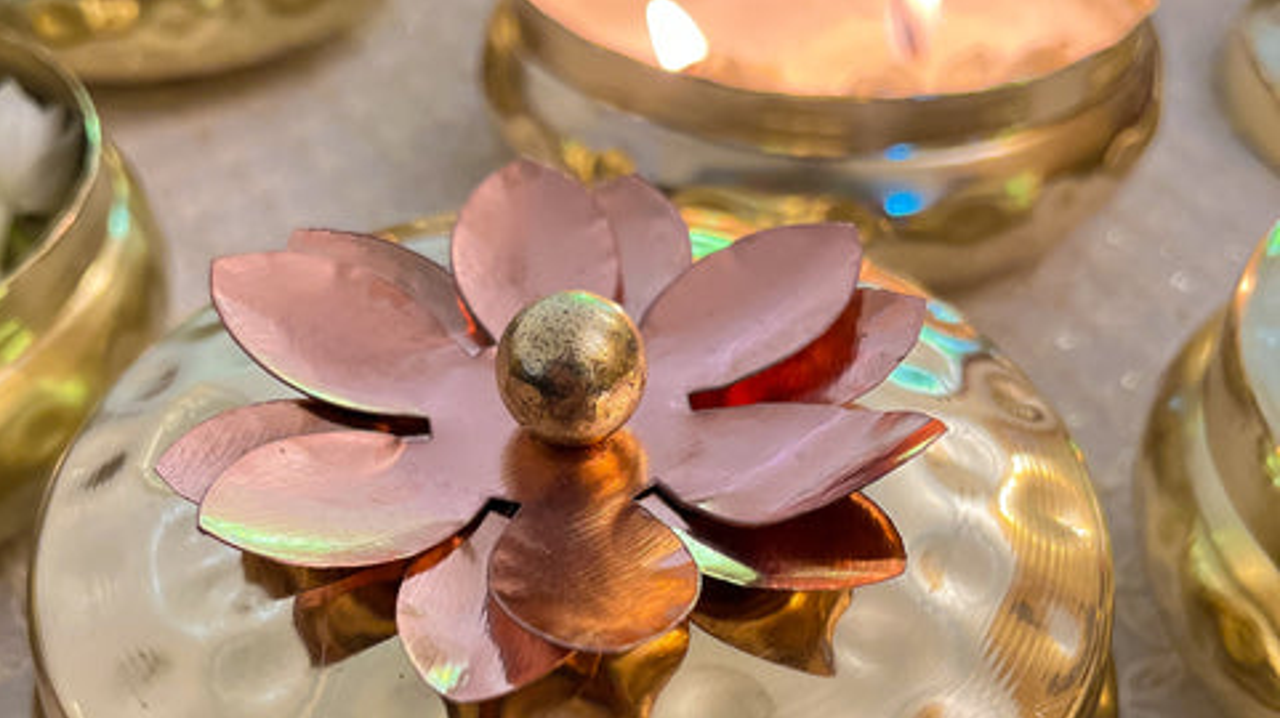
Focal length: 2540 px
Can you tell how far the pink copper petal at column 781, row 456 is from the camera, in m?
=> 0.254 meters.
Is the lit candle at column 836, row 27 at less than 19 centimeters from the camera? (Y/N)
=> N.
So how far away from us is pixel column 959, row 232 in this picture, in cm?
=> 33.6 centimeters.
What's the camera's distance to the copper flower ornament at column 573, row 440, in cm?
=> 25.0 centimeters.
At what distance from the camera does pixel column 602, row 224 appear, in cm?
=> 28.2 centimeters.
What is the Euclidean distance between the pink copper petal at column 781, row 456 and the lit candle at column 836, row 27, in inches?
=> 5.3 inches.
